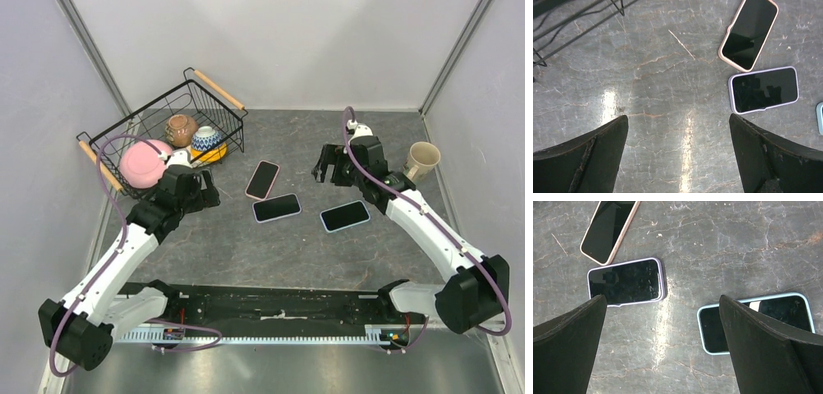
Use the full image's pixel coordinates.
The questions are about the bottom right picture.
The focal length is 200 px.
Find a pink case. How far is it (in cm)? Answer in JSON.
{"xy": [610, 222], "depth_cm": 37.2}
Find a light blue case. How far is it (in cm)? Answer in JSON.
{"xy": [785, 311], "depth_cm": 27.1}
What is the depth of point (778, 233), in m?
0.288
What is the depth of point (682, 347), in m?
0.330
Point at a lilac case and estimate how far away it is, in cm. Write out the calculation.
Location: (625, 281)
Opposite edges: (623, 262), (629, 304)
Apparent size = √((629 - 623)² + (304 - 262)²) = 42 px
Actual size ≈ 7.6 cm
Depth = focal length × actual size / apparent size = 200 × 7.6 / 42 = 36.2 cm
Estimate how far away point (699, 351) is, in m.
0.320
